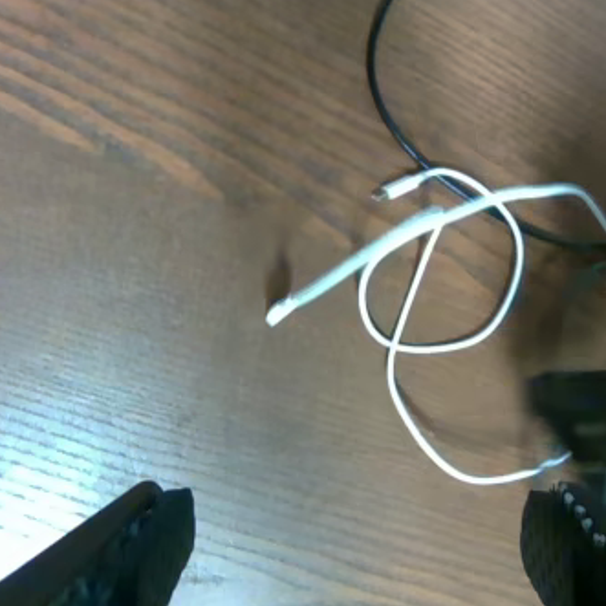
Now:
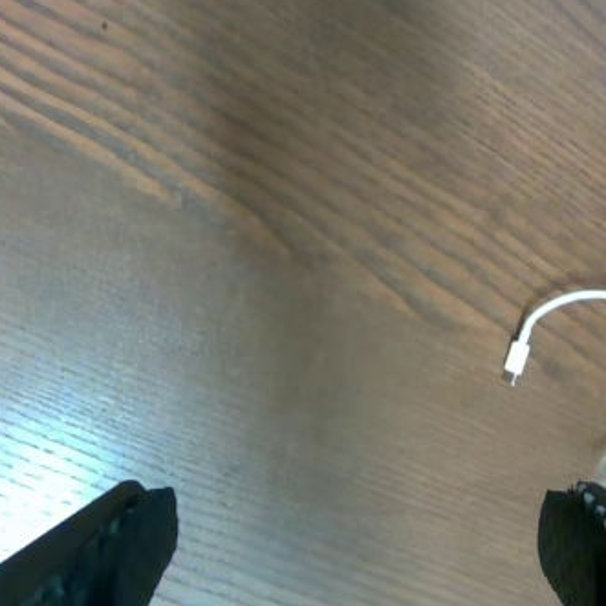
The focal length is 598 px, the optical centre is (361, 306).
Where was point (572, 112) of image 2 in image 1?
[509, 32]
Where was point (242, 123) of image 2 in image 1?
[160, 65]
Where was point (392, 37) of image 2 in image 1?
out of view
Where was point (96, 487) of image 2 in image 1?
[45, 446]
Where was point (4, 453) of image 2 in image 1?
out of view
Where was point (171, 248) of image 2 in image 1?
[98, 198]
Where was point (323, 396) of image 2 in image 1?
[270, 339]
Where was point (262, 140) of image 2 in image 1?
[183, 80]
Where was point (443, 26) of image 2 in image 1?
out of view
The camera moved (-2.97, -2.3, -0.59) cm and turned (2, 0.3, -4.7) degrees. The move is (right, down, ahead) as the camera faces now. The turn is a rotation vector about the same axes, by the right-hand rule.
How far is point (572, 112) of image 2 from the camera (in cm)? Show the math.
Same point in image 1: (509, 32)
Lens distortion: small
With the camera's turn undone = (509, 32) rotated by (-2, -0.3, 4.7) degrees = (524, 70)
Disparity in x = 524 − 572 = -48 px
Pixels from centre = 524 − 361 = 163 px
Depth = (focal length × move right − pixels from centre × move ahead) / disparity = (598 × (-2.97) − 163 × (-0.59)) / (-48) = (-1776.06 − (-96.17)) / (-48) = -1679.89 / (-48) = 35.0 cm
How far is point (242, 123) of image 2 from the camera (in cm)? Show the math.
Same point in image 1: (160, 65)
Lens distortion: small
With the camera's turn undone = (160, 65) rotated by (-2, -0.3, 4.7) degrees = (179, 73)
Disparity in x = 179 − 242 = -63 px
Pixels from centre = 179 − 361 = -182 px
Depth = (focal length × move right − pixels from centre × move ahead) / disparity = (598 × (-2.97) − (-182) × (-0.59)) / (-63) = (-1776.06 − 107.38) / (-63) = -1883.44 / (-63) = 29.9 cm
